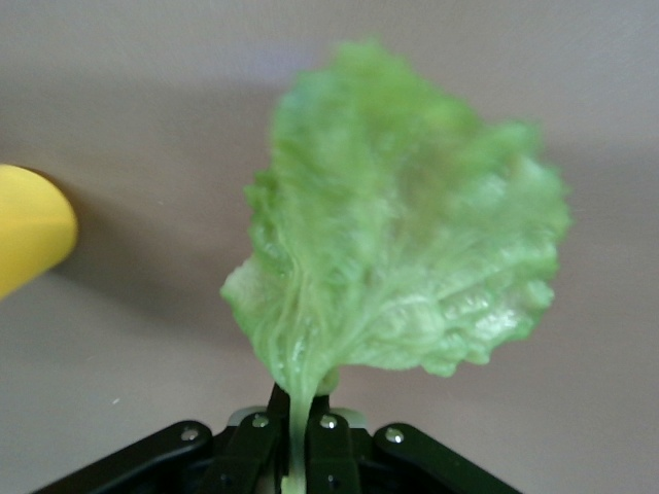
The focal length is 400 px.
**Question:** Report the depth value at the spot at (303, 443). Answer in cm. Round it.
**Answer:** That's 12 cm.

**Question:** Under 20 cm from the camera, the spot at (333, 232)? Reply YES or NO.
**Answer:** YES

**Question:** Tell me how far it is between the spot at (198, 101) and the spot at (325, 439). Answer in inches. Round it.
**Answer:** The distance is about 5 in.

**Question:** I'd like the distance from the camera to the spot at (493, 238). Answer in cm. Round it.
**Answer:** I'd estimate 14 cm.

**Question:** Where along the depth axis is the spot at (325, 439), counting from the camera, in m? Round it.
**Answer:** Maybe 0.11 m.

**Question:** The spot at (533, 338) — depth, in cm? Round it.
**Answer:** That's 18 cm.

